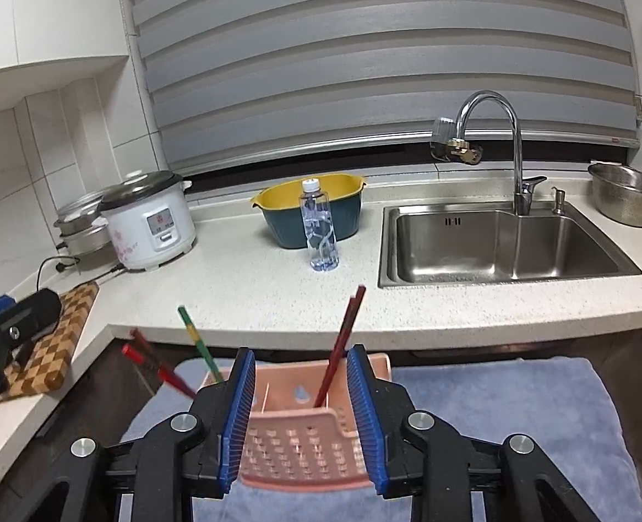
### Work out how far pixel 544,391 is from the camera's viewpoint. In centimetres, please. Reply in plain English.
Relative to the camera, pixel 544,391 sits at a depth of 37.0 cm.

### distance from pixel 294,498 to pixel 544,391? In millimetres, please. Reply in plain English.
The distance from pixel 294,498 to pixel 544,391 is 353 mm.

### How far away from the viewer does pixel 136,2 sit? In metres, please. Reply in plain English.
Measured from the camera, pixel 136,2 is 0.820 m away.

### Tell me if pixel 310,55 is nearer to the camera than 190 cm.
yes

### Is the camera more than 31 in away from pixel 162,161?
yes

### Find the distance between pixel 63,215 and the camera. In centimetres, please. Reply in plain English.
Along the camera's viewing axis, pixel 63,215 is 82.1 cm out.

